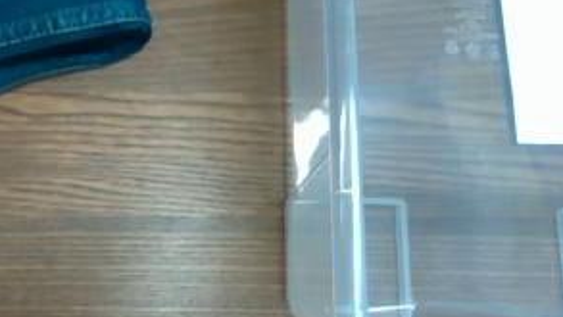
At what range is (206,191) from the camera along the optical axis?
35.7 cm

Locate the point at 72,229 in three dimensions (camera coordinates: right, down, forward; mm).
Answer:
(-115, 39, 332)

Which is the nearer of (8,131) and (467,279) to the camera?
(8,131)

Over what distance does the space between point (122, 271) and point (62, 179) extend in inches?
2.42

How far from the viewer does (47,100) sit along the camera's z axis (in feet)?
1.13

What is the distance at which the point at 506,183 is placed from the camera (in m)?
0.41

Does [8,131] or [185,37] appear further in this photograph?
[185,37]

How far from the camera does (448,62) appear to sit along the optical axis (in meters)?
0.41

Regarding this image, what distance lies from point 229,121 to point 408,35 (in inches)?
5.13

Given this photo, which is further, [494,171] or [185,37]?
[494,171]

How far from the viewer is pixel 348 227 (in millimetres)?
231

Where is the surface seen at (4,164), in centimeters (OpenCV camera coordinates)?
(-15.4, 0.3, 32.9)

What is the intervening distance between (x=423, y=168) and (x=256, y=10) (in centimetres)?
14.0

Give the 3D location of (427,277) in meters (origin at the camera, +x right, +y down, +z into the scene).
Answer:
(0.083, 0.069, 0.381)

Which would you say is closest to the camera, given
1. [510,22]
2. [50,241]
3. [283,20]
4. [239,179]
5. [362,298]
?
[362,298]

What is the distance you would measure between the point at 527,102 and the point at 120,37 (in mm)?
259

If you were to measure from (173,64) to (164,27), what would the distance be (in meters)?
0.02

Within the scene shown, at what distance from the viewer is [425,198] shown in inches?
15.40

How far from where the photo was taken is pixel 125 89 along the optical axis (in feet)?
1.17

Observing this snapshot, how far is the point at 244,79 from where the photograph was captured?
0.38m

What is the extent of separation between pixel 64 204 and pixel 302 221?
13.1 centimetres

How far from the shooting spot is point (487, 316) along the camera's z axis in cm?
38.1

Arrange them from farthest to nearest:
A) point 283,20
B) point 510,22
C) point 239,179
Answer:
point 510,22, point 283,20, point 239,179
